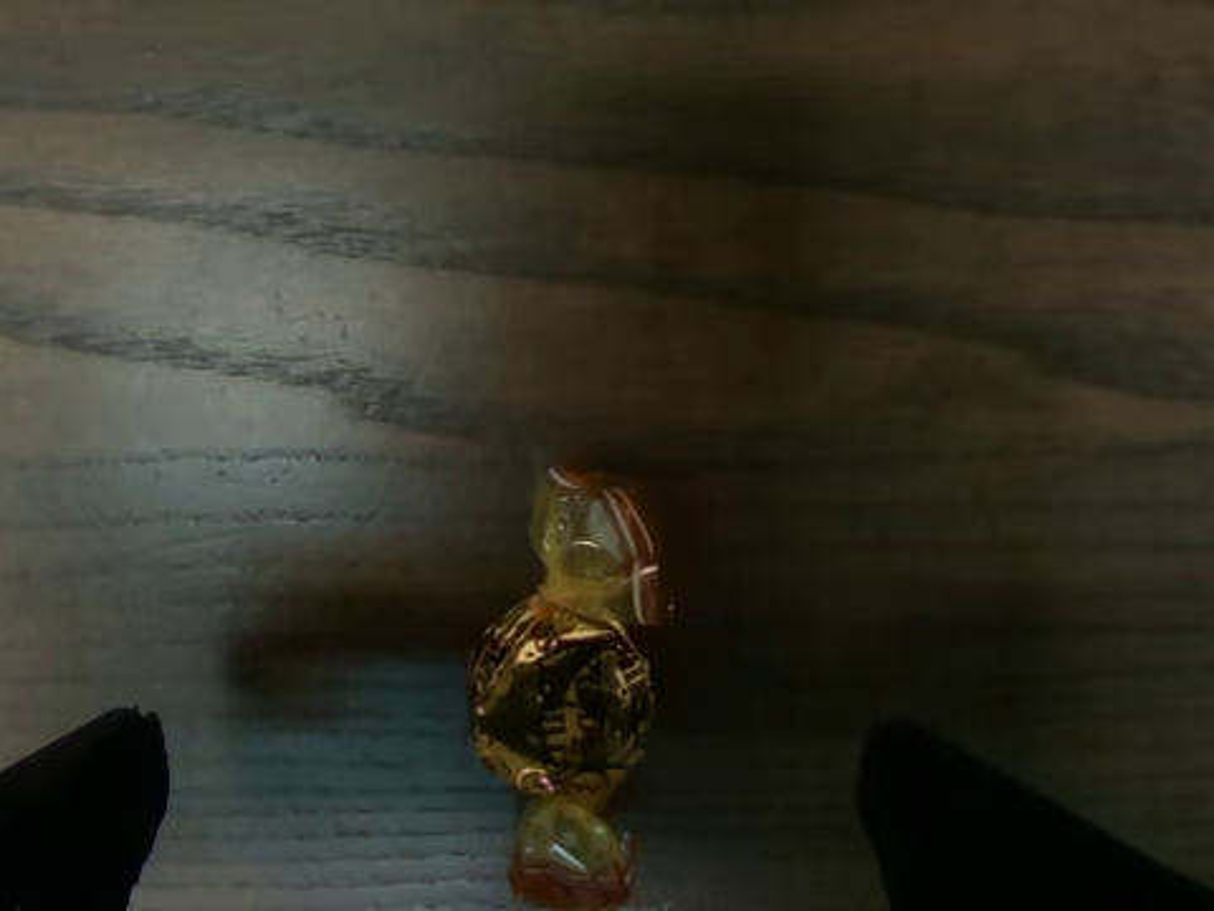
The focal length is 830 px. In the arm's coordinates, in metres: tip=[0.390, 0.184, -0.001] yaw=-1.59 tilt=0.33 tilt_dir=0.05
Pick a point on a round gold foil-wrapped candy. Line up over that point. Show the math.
Round gold foil-wrapped candy: at (565, 704)
Spot straight below the gripper: (523, 717)
Gap right in the picture ≈ 0.005 m
Gap up in the picture ≈ 0.003 m
Picture right, in the arm's axes = (cos(yaw), sin(yaw)) = (cos(-1.59), sin(-1.59)) = (-0.019, -1.000)
Picture up, in the arm's axes = (-sin(yaw), cos(yaw)) = (1.000, -0.019)
Move = gap right · picture right + gap up · picture up = 0.005 · (-0.019, -1.000) + 0.003 · (1.000, -0.019) = (0.003, -0.005) m
Goal = tip + move = (0.390, 0.184) + (0.003, -0.005) = (0.393, 0.179) m
Length of the move = √(0.003² + (-0.005)²) = 0.006 m
Lined up to begin with (within 0.02 m)? 0.006 < 0.02, so yes
